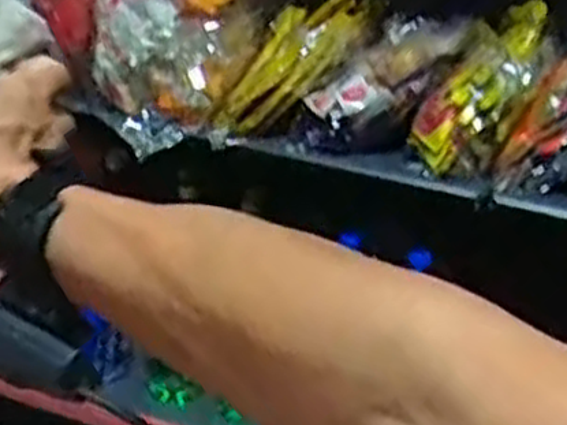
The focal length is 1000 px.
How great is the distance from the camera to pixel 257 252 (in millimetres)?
335

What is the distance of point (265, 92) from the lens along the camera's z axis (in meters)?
1.391

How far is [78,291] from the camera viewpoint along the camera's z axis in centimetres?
40.7

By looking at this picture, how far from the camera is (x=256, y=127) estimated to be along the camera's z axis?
140.0 cm

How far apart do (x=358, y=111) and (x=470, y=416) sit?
1.087 meters

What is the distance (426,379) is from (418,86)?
1089 millimetres

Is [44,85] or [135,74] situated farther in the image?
[135,74]

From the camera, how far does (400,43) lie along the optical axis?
4.272 ft

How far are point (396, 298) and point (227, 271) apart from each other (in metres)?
0.065

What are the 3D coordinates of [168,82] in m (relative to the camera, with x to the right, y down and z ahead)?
(-0.156, -0.176, 1.374)

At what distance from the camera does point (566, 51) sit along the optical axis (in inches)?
50.38

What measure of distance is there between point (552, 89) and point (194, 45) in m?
0.459

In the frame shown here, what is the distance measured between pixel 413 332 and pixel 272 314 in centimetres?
5.1

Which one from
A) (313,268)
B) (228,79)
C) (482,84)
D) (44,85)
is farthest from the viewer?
(228,79)

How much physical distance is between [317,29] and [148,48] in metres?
0.226

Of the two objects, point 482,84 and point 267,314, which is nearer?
point 267,314

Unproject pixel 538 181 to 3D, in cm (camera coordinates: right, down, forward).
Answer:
(31.3, -3.7, 127.7)

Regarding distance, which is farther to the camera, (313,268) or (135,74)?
(135,74)

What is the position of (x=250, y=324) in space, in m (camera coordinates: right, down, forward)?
(-0.011, 0.036, 0.323)

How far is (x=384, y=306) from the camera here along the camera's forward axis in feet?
0.981

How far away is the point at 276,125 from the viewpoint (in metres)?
1.383

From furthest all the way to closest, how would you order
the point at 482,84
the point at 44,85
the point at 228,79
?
the point at 228,79
the point at 482,84
the point at 44,85

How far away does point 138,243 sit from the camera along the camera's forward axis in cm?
37.8
